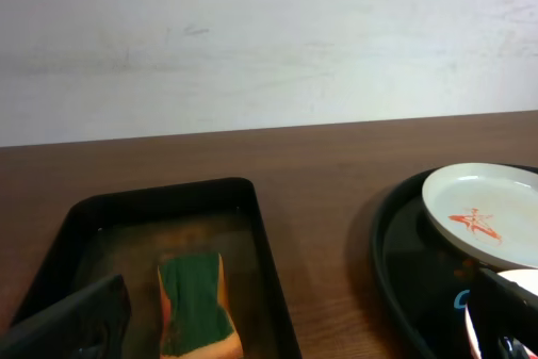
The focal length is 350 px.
Gripper yanks the sponge sideways, camera view: which way does it go, left or right?
right
Suppose a grasp at the current spot misses the sponge. Seen from the camera, which side of the empty grasp is the sponge on, right or left?
left
